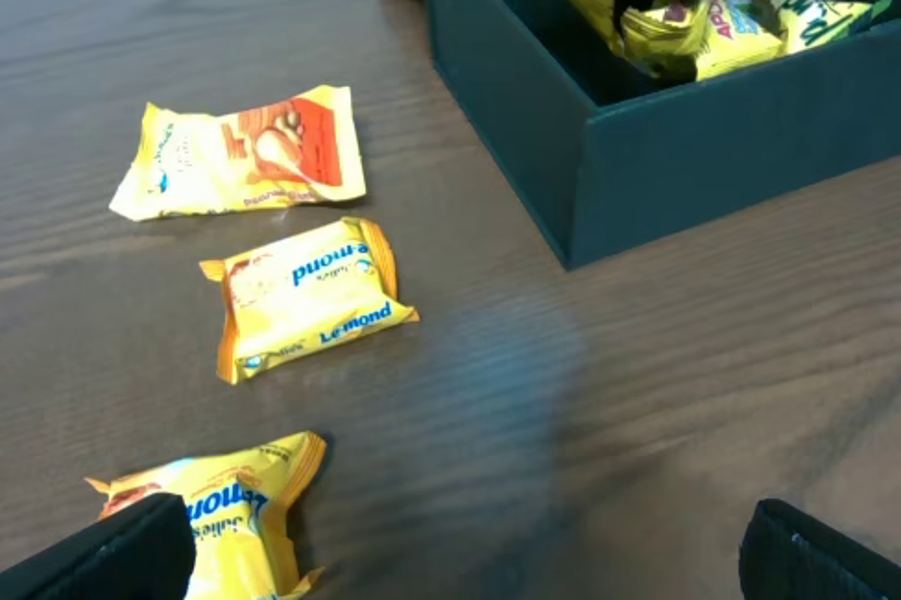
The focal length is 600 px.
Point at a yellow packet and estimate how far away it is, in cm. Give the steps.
Pixel: (266, 157)
Endpoints: (131, 164), (357, 141)
Apparent size = √((357 − 131)² + (164 − 141)²) = 227 px
True size ≈ 11.3 cm
Distance = focal length × true size / apparent size = 600 × 11.3 / 227 = 29.9 cm
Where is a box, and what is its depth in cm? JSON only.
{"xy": [632, 159], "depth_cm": 22.0}
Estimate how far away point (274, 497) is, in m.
0.195
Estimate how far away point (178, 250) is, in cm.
28.8
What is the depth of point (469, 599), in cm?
18.8
